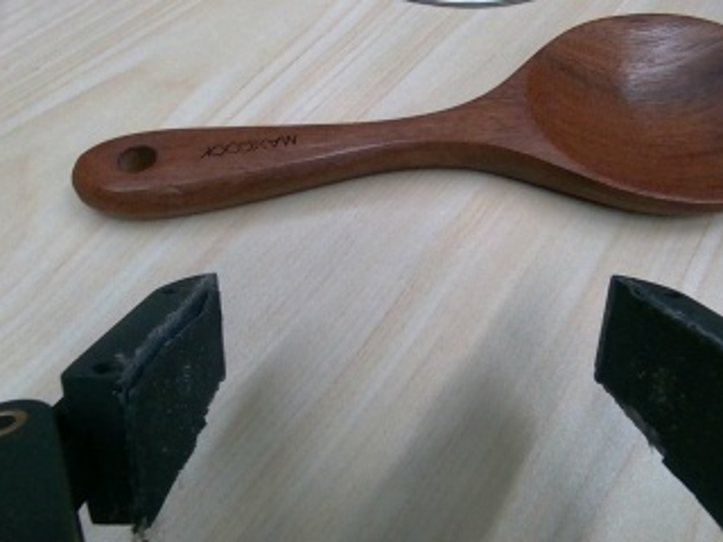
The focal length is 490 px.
**Estimate the distance between the camera and the dark wooden spoon at (477, 120). (in cm) Spell it out.**
Fourteen centimetres

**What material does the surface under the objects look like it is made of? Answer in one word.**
Wood

**Which one is closer up, the spot at (577, 446) or the spot at (622, 100)?**
The spot at (577, 446)

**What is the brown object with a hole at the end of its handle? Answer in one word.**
Spoon

**What's the straight distance from the dark wooden spoon at (477, 120) over to the spot at (581, 66)? (in cm) Spell it out.**
Five centimetres

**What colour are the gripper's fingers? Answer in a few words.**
Black or very dark

**What depth would a depth sensor at the camera report for the spot at (581, 66)? (in cm) Spell it out.**
Fifteen centimetres

